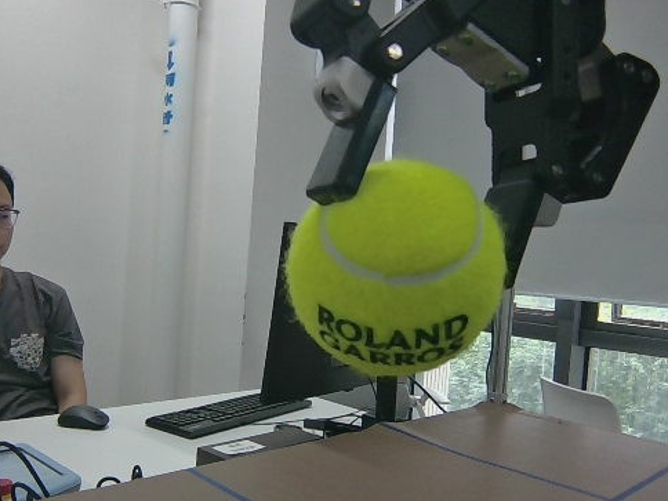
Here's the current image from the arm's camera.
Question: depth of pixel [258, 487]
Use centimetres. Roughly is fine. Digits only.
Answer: 78

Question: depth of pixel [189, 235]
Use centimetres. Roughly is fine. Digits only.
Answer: 271

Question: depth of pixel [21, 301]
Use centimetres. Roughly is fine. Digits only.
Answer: 160

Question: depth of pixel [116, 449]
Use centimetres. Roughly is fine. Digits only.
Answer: 118

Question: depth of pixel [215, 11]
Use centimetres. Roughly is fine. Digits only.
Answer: 268

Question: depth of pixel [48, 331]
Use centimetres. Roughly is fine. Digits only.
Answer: 163

